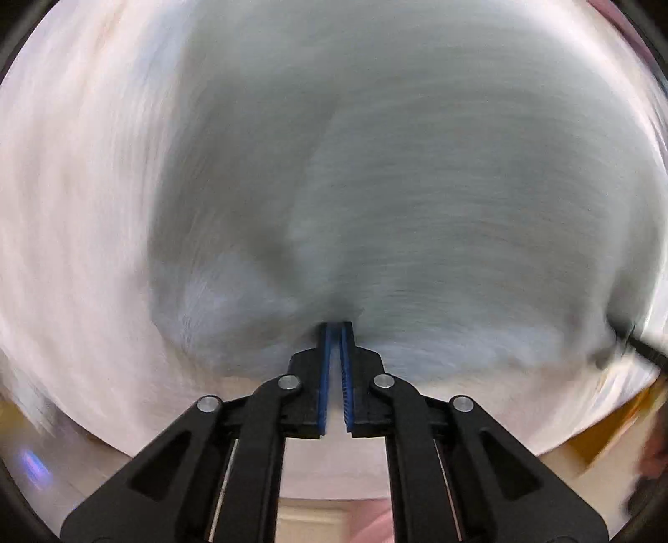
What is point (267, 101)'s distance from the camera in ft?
0.324

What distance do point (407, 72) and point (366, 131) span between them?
1.59 inches

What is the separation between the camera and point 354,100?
0.316ft

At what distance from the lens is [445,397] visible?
118 mm

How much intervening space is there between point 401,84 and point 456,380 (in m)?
0.153

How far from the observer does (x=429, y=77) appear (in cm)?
9.1

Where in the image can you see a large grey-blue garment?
(418, 188)

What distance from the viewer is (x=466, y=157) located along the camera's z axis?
0.325ft

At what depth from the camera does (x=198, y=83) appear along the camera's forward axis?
98 mm

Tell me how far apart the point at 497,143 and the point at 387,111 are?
5.7 centimetres

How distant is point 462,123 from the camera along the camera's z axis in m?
0.095

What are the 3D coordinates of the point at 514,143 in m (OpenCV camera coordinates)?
(0.092, -0.065, 0.094)

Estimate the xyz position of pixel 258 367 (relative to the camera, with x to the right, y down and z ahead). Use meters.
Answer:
(-0.039, 0.050, 0.123)

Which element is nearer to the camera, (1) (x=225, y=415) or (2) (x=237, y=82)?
(1) (x=225, y=415)

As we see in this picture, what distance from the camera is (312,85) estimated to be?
0.096 m

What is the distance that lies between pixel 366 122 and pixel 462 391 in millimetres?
145

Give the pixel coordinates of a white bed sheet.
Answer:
[75,209]

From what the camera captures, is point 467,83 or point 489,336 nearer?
point 467,83

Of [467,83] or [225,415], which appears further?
[467,83]
